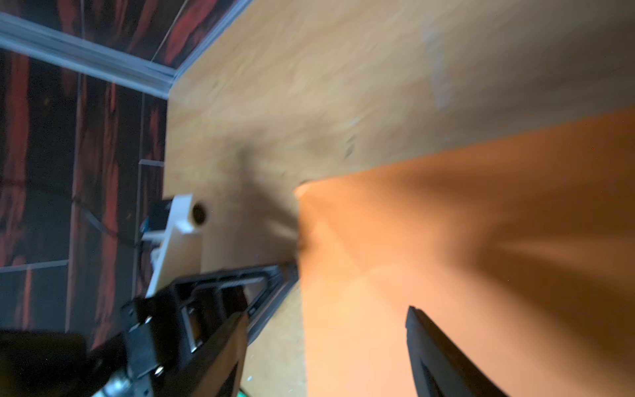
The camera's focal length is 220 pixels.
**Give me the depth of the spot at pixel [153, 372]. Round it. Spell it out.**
Thirteen centimetres.

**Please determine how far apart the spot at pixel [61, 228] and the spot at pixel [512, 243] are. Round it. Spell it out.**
Seventy-eight centimetres.

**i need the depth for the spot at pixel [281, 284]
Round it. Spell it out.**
Sixteen centimetres.

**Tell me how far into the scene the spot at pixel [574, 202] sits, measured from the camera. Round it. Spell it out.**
Nine centimetres.

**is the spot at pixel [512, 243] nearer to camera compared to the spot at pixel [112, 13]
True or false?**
True.

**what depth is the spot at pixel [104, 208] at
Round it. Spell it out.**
Fifty-five centimetres.

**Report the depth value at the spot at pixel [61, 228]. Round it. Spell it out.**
Fifty centimetres.

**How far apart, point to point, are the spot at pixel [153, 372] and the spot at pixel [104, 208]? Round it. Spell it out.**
Sixty-one centimetres.

